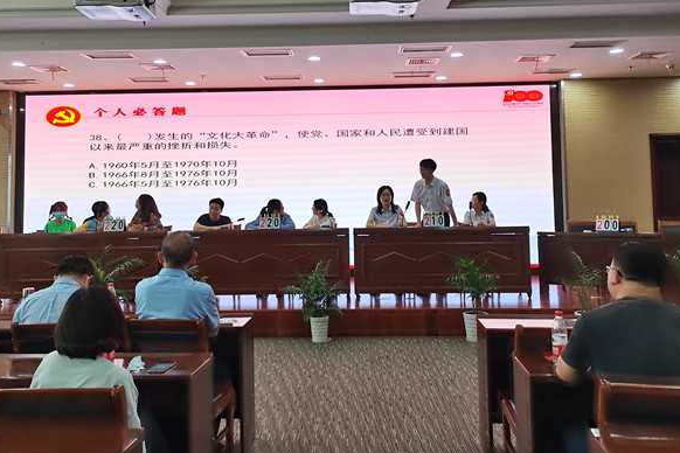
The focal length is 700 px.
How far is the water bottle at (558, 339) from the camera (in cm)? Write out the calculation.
Edge pixels: (556, 310), (556, 361)
Actual size ≈ 22.0 cm
Size in the image = 361 - 310 = 51 px
Distance = focal length · actual size / size in the image = 700 · 22.0 / 51 = 302.0 cm
